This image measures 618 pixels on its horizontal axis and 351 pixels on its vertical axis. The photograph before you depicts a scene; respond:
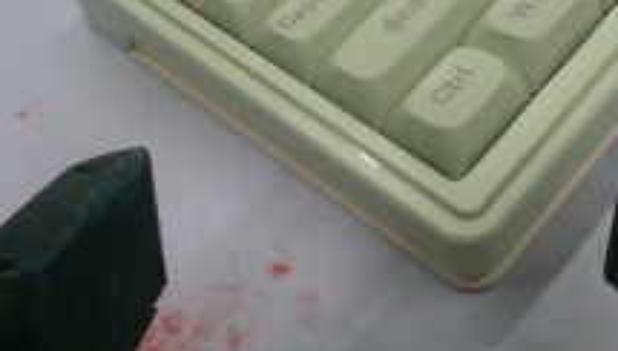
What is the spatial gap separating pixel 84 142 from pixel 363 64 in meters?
0.092

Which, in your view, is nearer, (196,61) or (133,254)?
(133,254)

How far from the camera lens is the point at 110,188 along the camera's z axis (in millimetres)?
92

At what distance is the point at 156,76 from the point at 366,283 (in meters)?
0.091

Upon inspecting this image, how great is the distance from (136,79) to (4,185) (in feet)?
0.152

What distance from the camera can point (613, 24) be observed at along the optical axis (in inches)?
4.64

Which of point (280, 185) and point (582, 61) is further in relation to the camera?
point (280, 185)

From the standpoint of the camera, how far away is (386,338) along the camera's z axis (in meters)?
0.122

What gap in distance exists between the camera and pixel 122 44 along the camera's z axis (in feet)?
0.612

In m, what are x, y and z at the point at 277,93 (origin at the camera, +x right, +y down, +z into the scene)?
(-0.006, -0.017, 0.133)

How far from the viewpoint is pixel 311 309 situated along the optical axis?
0.131 meters

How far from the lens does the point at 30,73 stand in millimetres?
200

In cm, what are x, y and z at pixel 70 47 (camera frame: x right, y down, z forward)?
(-7.3, -3.9, 20.1)

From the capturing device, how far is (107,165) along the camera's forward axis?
0.099 m

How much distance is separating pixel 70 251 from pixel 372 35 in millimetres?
71

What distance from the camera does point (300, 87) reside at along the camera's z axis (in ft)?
0.427

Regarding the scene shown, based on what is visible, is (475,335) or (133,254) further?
(475,335)

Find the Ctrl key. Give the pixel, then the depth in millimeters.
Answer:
(458,107), 110 millimeters
